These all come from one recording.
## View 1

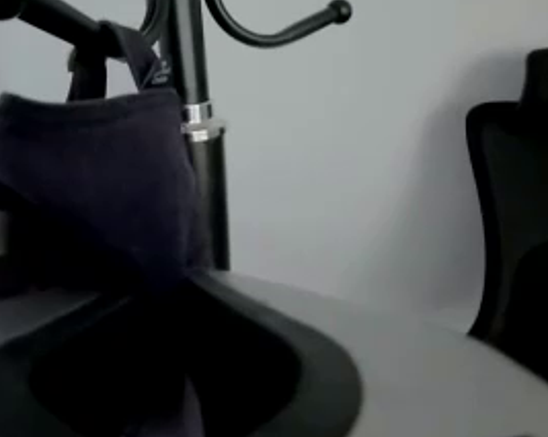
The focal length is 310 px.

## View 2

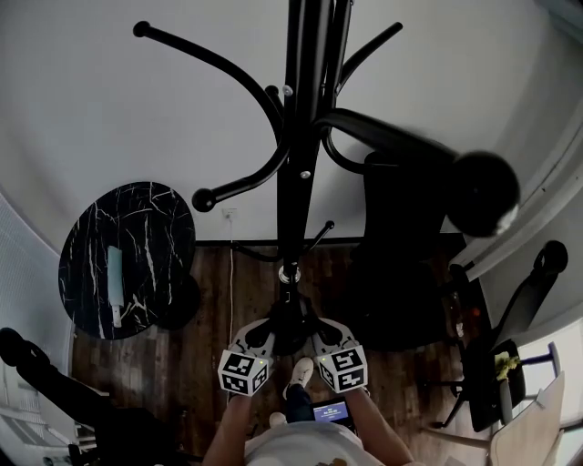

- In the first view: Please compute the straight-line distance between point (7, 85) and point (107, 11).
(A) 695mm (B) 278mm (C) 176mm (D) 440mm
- (A) 695mm
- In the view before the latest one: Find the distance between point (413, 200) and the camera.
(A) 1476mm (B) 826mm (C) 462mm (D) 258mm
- (B) 826mm
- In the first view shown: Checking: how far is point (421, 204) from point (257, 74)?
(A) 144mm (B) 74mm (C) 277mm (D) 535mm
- (D) 535mm
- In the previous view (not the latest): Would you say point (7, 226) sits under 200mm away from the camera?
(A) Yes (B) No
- (A) Yes
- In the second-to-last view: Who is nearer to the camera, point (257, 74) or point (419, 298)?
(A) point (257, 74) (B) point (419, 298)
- (A) point (257, 74)
